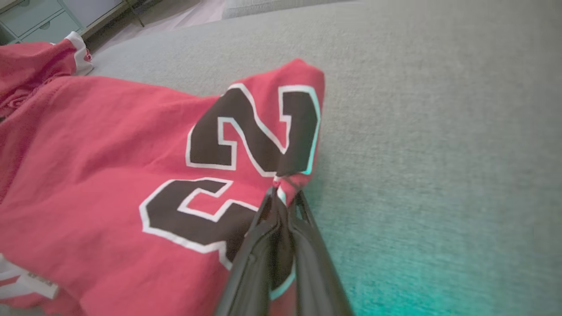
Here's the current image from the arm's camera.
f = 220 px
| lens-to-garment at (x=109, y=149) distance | 0.128 m |
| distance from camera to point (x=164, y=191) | 0.105 m |
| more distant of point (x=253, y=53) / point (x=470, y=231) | point (x=253, y=53) |
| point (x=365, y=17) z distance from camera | 0.203 m |
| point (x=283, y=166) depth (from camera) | 0.091 m |
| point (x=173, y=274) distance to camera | 0.080 m |
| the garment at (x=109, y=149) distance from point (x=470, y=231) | 0.191 m |
